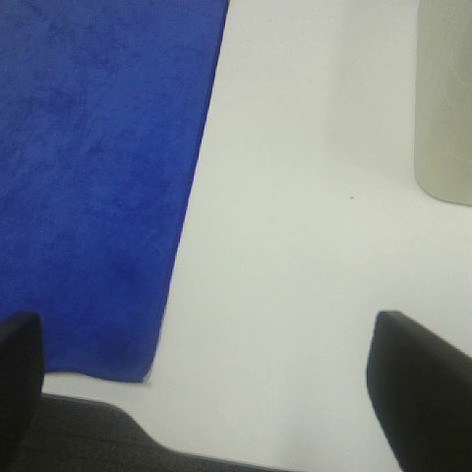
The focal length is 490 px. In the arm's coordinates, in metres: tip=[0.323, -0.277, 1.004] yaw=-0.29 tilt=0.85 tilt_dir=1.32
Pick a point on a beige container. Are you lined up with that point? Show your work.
Beige container: pixel (467, 64)
Where the gripper would land if it went straight down: (209, 433)
Offset right in the image ≈ 0.185 m
Offset up in the image ≈ 0.234 m
Image right, in the arm's axes = (cos(yaw), sin(yaw)) = (cos(-0.29), sin(-0.29)) = (0.958, -0.286)
Image up, in the arm's axes = (-sin(yaw), cos(yaw)) = (0.286, 0.958)
Move = offset right × image right + offset up × image up = 0.185 × (0.958, -0.286) + 0.234 × (0.286, 0.958) = (0.244, 0.171) m
Target = tip + move = (0.323, -0.277) + (0.244, 0.171) = (0.567, -0.106) m
Length of the move = √(0.244² + 0.171²) = 0.298 m
Lined up (within 0.02 m)? 0.298 ≥ 0.02, so no
